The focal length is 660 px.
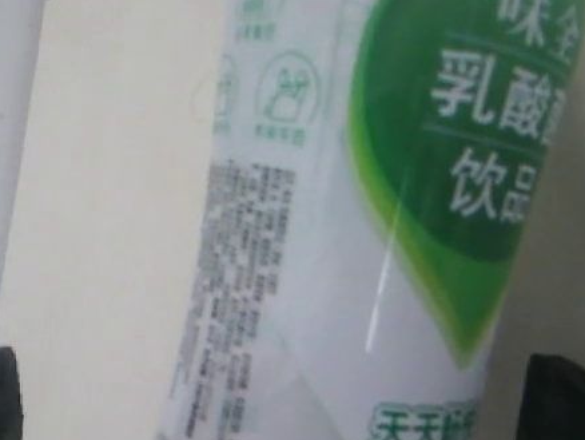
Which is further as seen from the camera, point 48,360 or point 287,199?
point 48,360

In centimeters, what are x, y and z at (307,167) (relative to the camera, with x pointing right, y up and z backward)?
(0.2, 0.8, -9.5)

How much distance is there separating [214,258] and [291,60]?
0.110 ft

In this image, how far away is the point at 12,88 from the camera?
24.6cm

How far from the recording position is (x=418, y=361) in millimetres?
97

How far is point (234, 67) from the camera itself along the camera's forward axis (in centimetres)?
10.4

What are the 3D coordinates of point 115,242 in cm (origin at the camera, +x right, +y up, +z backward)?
(-5.9, -0.8, -21.6)

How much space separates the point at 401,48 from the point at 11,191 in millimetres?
201

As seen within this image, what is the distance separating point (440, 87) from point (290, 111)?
0.071 feet

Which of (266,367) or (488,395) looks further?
(488,395)

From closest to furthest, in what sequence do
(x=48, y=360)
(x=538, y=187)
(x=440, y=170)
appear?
1. (x=440, y=170)
2. (x=538, y=187)
3. (x=48, y=360)

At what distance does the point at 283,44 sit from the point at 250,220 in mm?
27

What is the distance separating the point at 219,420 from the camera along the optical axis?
0.331 ft

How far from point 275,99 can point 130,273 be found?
0.13 meters

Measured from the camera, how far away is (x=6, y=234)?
0.25 meters

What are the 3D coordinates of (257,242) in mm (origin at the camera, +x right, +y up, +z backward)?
(-5, -3, -99)

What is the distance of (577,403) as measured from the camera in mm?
102

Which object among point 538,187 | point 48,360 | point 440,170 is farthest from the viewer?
point 48,360

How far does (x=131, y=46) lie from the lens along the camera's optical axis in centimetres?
22.0

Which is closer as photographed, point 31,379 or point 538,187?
point 538,187

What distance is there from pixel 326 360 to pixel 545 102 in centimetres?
5.1

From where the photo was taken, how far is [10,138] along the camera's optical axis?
24.8 cm

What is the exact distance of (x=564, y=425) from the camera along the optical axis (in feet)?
0.35
